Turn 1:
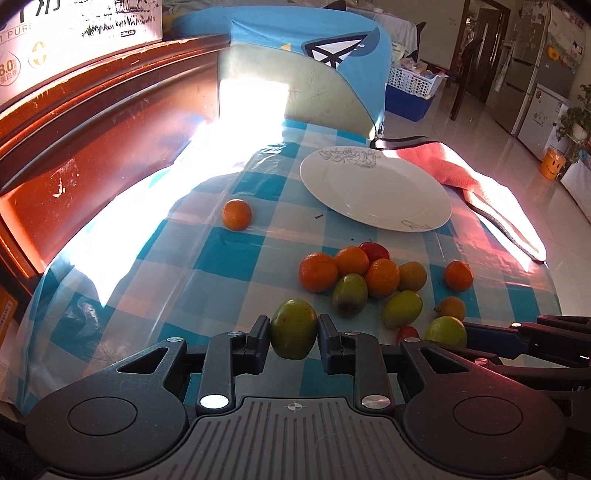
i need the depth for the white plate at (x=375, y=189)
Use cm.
34.8

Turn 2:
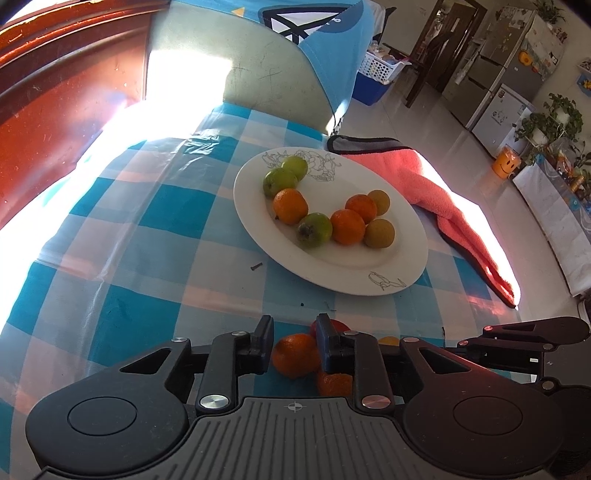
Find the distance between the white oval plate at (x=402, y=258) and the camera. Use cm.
25.2

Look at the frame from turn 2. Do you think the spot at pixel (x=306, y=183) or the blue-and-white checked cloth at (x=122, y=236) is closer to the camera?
blue-and-white checked cloth at (x=122, y=236)

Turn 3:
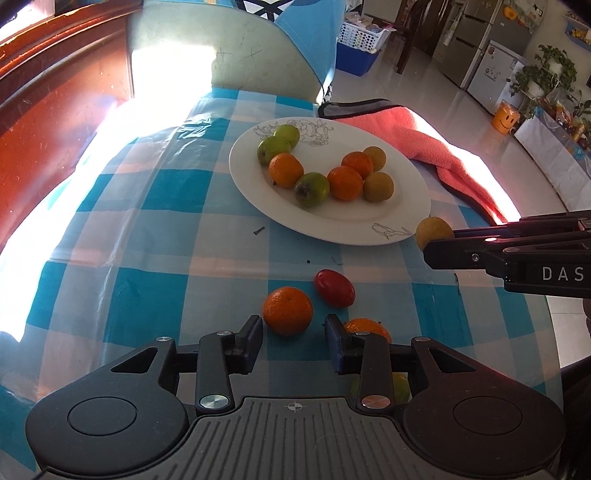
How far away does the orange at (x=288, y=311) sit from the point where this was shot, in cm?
15.0

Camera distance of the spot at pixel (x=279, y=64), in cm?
33.2

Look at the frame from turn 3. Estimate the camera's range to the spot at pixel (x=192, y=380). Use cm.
14.1

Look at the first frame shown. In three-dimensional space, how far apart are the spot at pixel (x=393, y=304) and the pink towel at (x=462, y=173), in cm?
28.4

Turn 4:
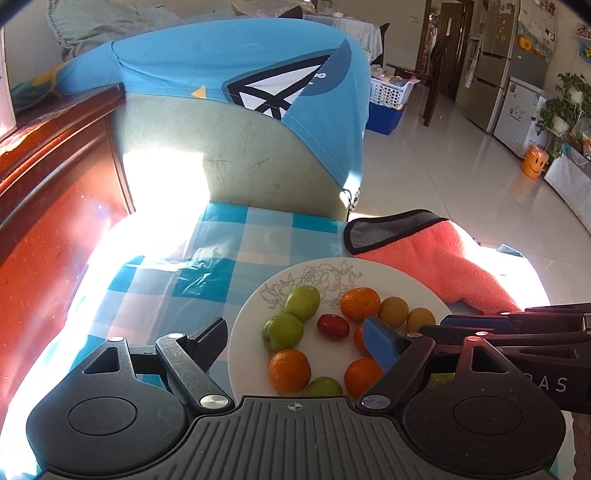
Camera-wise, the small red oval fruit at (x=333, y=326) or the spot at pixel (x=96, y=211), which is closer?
small red oval fruit at (x=333, y=326)

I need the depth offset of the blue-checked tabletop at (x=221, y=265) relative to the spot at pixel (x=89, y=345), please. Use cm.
8.6

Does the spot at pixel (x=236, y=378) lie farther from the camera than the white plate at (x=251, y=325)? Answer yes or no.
No

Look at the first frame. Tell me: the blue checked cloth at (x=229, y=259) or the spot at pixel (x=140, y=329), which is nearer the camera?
spot at pixel (x=140, y=329)

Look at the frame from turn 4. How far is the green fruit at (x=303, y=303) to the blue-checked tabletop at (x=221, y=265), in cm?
10.5

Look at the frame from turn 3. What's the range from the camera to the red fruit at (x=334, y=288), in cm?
18.0

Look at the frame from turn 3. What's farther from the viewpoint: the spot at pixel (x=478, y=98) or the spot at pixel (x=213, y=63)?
spot at pixel (x=478, y=98)

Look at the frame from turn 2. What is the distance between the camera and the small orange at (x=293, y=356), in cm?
15.6

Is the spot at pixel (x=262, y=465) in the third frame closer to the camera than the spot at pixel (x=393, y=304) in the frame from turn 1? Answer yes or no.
Yes

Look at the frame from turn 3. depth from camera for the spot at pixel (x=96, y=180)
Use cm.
22.2

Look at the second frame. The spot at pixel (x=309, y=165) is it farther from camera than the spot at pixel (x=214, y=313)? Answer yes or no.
Yes

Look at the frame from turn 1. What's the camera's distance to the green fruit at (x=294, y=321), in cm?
13.7

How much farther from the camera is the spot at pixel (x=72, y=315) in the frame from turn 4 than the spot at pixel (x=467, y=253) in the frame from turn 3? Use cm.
8.0

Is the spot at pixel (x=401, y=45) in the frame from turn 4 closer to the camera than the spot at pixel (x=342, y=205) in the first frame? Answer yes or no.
No

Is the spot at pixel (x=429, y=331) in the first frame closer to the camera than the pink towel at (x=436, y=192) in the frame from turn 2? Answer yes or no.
Yes

